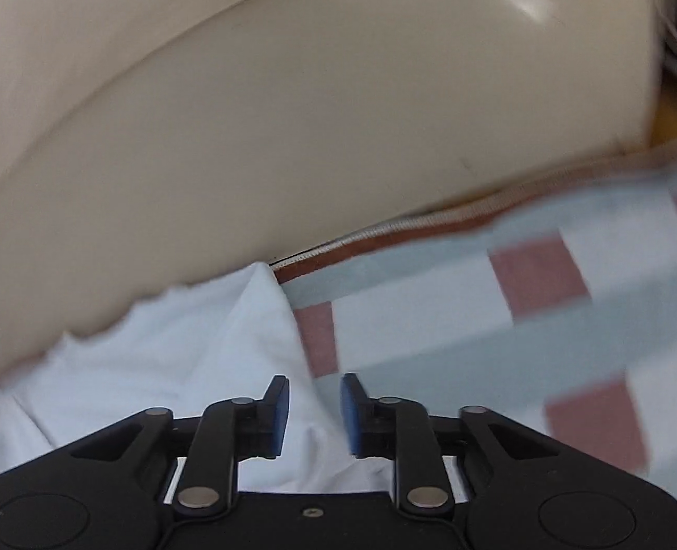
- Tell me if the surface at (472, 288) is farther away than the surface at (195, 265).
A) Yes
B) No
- B) No
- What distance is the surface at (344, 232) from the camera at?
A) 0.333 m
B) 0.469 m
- A) 0.333 m
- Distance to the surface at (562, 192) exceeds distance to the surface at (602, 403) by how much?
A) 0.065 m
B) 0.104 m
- B) 0.104 m
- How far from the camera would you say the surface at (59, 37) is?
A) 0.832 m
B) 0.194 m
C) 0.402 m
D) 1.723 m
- B) 0.194 m
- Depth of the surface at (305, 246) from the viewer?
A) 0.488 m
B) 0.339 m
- B) 0.339 m
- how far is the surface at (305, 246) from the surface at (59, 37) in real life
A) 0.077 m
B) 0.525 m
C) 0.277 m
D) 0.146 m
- C) 0.277 m
